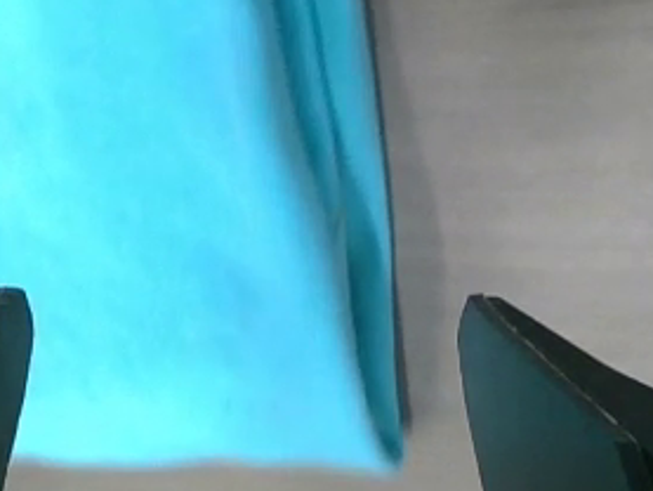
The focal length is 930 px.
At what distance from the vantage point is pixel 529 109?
0.22 metres

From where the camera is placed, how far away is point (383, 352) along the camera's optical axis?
0.26m

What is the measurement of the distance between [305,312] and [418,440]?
70 mm

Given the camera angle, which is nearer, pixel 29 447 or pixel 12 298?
pixel 12 298

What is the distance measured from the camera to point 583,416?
0.10m

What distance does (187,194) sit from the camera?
0.23 metres

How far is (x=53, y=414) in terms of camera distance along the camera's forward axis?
0.28 meters

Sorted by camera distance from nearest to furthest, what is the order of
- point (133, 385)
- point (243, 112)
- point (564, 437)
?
point (564, 437)
point (243, 112)
point (133, 385)

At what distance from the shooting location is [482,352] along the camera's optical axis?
13.9 centimetres

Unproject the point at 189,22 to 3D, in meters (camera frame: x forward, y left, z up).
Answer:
(0.208, 0.031, 0.051)

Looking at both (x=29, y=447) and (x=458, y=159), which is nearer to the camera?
(x=458, y=159)

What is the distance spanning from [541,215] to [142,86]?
0.340ft

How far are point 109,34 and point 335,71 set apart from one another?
5.6cm

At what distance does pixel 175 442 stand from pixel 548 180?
0.423ft

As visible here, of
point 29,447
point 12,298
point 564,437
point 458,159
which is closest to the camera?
point 564,437

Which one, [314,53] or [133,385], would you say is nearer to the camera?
[314,53]

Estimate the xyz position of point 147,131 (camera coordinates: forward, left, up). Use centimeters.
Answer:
(22.7, 4.5, 2.8)

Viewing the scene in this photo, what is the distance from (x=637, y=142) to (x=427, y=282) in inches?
2.64

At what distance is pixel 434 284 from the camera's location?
0.26m

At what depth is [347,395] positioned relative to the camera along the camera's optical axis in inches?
9.77

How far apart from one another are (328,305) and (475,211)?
0.04 m

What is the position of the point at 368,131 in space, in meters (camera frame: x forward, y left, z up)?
(0.232, -0.010, 0.029)

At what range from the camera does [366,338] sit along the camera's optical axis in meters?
0.26
